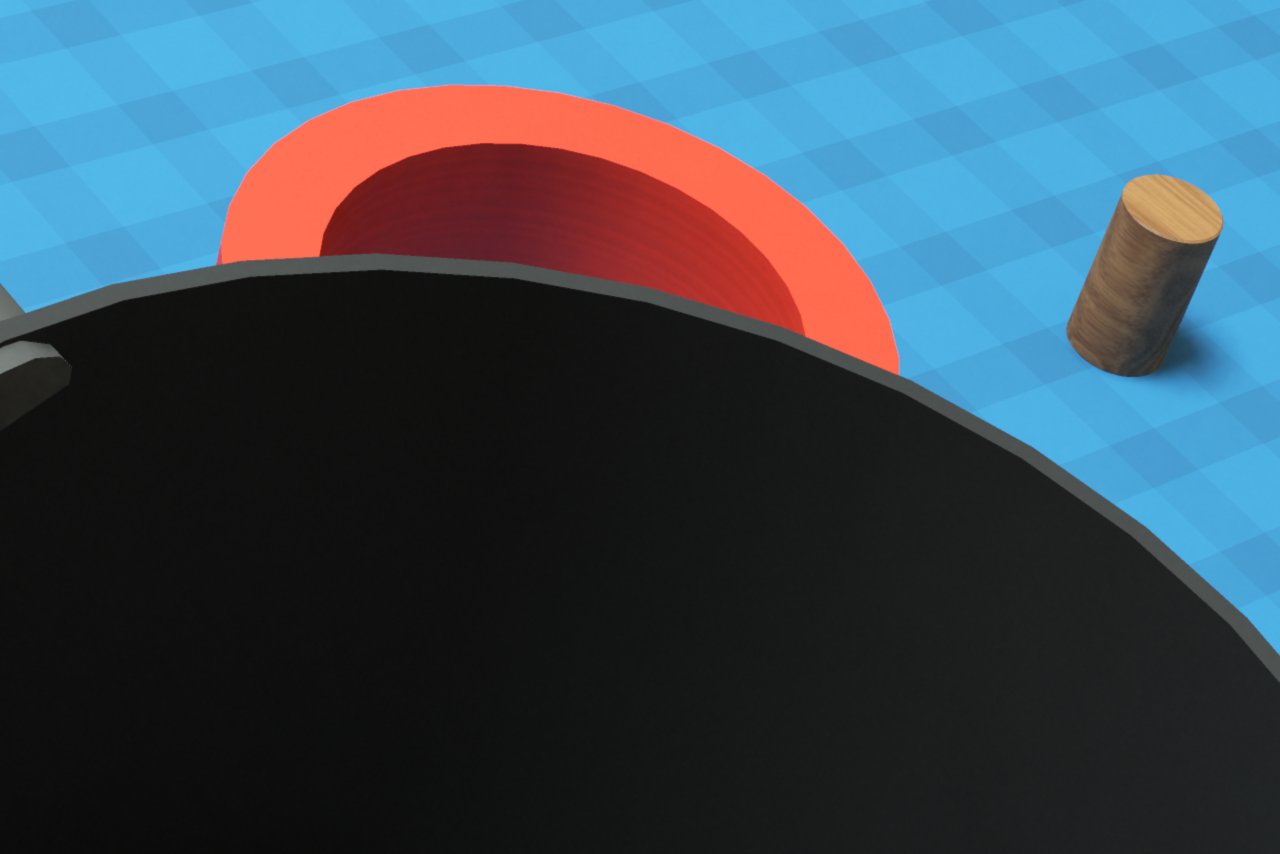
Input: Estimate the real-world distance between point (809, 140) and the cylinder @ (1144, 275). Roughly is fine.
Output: Estimated: 3in.
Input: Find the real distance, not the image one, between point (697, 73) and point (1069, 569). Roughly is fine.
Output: Close to 10in.
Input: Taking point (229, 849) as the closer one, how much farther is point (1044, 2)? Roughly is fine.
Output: Point (1044, 2) sits 9in further back.
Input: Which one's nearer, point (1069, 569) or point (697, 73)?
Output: It looks like point (1069, 569) is nearer.
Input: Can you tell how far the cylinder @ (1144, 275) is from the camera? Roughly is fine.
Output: It's roughly 26in from the lens.
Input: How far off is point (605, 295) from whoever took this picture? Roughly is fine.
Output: I'd say 19in.
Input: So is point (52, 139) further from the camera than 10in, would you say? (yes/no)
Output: yes
